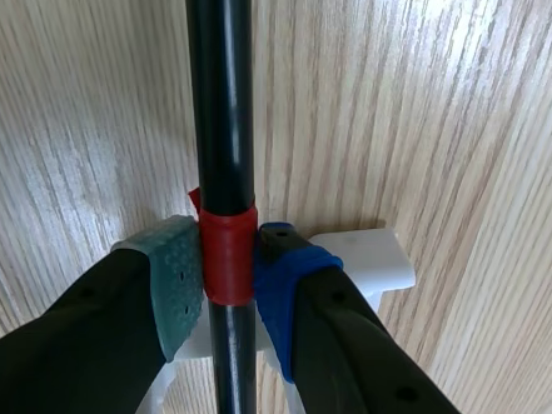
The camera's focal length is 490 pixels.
So how far away from us is the white stand near [368, 263] in this picture?
It's 13.7 centimetres away.
So how far away from us is the black charging rod near [220, 90] in this picture?
It's 9.1 centimetres away.
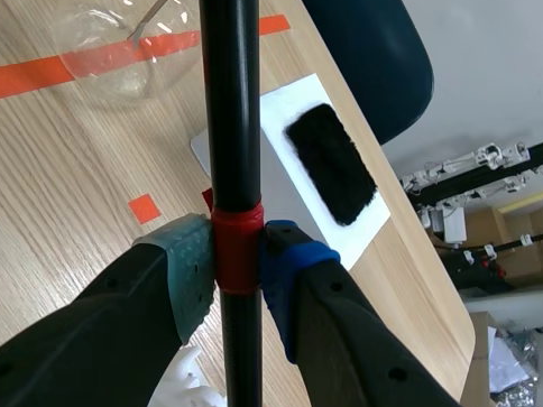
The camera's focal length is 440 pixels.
So how far away from us is the surface at [330, 35] in this picture?
It's 64.9 centimetres away.
So how far away from us is the flask near [127, 40] in this picture?
It's 35.8 centimetres away.
